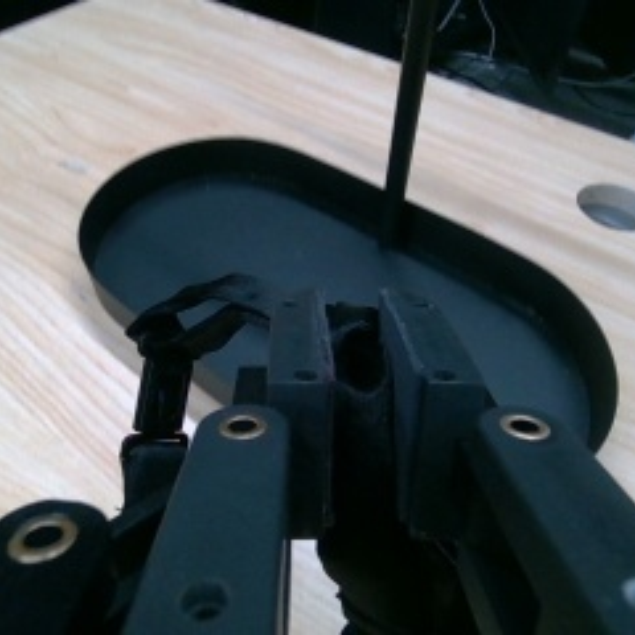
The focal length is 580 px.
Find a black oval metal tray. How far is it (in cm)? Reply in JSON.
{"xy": [223, 205], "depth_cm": 36.8}
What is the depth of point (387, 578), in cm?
8.6
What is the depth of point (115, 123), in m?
0.44
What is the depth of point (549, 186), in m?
0.39
